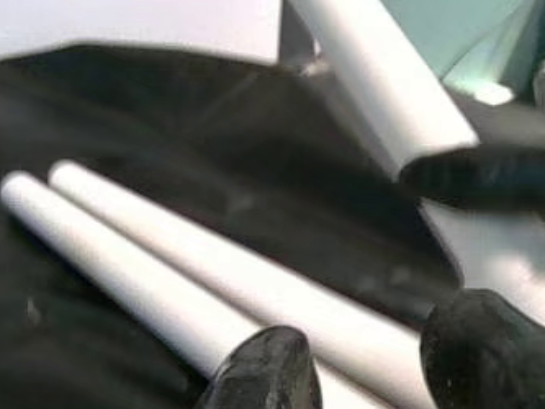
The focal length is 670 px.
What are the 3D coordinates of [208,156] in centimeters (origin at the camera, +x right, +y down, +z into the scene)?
(-4.5, -3.3, 48.2)

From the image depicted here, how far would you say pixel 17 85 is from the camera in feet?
1.705

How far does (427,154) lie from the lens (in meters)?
0.268

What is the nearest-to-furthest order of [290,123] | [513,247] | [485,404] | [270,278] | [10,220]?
[485,404] → [513,247] → [270,278] → [10,220] → [290,123]

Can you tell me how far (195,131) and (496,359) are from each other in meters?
0.442

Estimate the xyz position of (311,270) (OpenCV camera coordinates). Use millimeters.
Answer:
(23, 38, 376)

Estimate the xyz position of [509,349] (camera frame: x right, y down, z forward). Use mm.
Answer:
(27, 17, 74)

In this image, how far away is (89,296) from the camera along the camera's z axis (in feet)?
1.135

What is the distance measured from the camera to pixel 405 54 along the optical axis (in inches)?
11.17

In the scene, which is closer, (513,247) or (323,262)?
(513,247)

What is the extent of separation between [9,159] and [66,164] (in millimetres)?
48

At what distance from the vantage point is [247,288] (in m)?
0.320

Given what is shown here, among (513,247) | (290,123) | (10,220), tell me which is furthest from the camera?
(290,123)

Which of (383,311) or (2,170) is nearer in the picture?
(383,311)

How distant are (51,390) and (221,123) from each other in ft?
0.891

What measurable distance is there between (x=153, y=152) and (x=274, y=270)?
18.7 cm

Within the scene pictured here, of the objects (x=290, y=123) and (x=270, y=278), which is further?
(x=290, y=123)

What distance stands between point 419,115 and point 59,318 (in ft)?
0.646

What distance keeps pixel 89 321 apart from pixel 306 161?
203mm

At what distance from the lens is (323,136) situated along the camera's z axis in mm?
491

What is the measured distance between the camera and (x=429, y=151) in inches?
10.63

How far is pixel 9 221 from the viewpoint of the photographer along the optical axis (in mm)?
398

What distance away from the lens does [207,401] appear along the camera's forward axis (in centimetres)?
7.8
